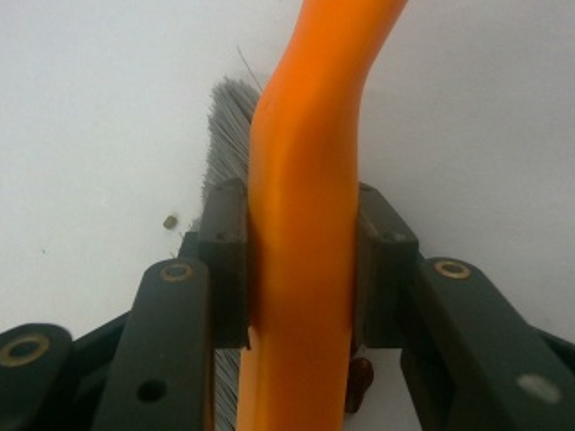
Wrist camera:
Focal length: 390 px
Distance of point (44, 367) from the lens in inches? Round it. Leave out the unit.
2
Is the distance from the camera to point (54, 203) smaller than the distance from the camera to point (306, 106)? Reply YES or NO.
NO
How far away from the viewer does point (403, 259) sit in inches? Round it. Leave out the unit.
3
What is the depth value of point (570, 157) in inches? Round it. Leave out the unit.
4
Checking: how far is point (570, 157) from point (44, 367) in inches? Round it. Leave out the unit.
5
